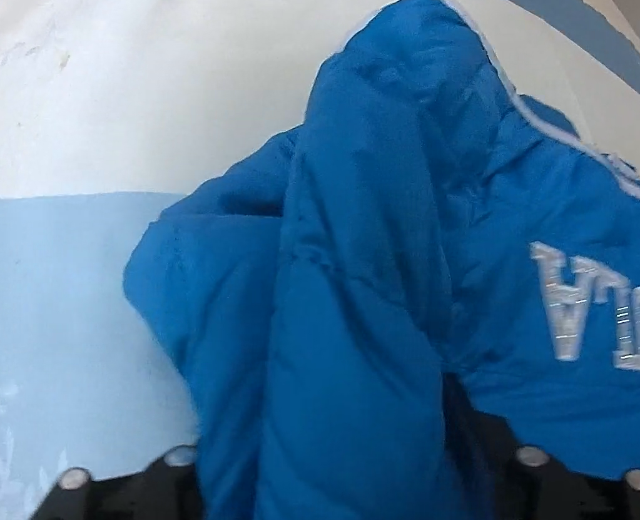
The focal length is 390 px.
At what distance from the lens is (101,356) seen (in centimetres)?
12.3

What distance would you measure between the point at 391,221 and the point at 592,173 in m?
0.150

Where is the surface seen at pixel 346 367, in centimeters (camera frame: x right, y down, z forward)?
(0.6, 2.4, 8.3)

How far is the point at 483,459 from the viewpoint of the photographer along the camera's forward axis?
70 mm

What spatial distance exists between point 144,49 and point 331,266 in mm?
175

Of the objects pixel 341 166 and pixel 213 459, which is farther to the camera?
pixel 341 166

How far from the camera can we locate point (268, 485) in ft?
0.245

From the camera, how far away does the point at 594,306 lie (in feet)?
0.497

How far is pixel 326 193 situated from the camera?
10.0cm

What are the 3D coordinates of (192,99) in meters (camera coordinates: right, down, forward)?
(-0.063, -0.079, 0.170)

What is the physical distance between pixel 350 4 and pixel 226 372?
256 millimetres

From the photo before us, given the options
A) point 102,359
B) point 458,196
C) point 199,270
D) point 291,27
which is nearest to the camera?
point 199,270

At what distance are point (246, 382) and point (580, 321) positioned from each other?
0.485ft

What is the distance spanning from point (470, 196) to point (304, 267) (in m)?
0.098

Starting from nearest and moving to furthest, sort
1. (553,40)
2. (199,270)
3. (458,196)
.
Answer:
(199,270), (458,196), (553,40)

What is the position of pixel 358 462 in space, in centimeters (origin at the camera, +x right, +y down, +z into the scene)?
(0.8, 4.3, 7.4)

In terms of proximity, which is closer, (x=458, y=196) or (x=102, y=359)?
(x=102, y=359)

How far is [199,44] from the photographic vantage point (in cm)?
18.3

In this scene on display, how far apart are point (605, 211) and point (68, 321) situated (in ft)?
0.861

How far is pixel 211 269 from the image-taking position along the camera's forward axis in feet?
0.328

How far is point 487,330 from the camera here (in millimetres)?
137

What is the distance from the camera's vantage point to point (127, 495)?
6.7 cm

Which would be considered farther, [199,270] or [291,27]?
[291,27]
